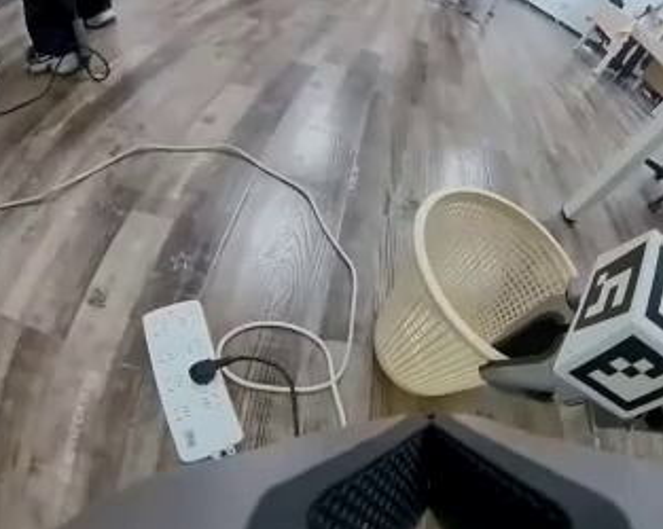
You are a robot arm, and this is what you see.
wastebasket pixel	(x=471, y=288)
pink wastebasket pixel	Not visible.
